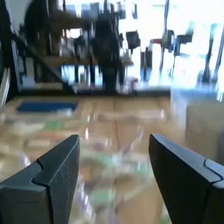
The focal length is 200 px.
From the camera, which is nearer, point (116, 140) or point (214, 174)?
point (214, 174)

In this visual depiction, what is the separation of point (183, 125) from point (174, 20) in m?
2.861

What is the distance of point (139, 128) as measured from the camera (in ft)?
1.753

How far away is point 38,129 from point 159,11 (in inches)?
103.97

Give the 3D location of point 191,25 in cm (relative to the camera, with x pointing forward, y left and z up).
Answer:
(305.8, -117.9, 129.6)

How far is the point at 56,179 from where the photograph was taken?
6.2 cm

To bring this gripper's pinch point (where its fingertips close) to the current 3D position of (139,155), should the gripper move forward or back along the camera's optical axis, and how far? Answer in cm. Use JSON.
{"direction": "forward", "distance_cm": 30.6}

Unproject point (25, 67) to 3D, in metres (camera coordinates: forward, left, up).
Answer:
(0.767, 0.340, 0.174)

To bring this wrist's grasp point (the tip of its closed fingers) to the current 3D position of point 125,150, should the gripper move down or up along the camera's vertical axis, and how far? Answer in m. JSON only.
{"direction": "down", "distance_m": 0.065}

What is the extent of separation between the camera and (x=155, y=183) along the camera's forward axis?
13.45 inches

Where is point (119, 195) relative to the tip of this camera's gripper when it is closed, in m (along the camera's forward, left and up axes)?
(0.203, -0.008, -0.111)

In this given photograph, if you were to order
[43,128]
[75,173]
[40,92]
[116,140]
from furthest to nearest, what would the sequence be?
[40,92] → [43,128] → [116,140] → [75,173]

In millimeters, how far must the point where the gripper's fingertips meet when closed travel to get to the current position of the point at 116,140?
362

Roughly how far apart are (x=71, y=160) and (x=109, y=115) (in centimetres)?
52.8

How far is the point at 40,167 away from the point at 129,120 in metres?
0.514

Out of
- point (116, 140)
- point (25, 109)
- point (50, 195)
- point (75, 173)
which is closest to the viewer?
point (50, 195)

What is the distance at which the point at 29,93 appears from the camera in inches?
30.45

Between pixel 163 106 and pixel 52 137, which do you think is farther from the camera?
pixel 163 106

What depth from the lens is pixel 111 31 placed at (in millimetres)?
606

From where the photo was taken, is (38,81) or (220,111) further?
(38,81)

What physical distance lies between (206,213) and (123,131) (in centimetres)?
45.3

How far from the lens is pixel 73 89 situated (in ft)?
2.505

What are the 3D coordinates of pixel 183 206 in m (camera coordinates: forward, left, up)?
(0.076, -0.026, -0.035)

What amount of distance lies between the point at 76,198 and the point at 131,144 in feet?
0.667

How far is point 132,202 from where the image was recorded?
30.3 centimetres

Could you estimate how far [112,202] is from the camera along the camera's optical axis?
29.4 centimetres

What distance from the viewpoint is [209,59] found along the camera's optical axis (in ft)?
11.062
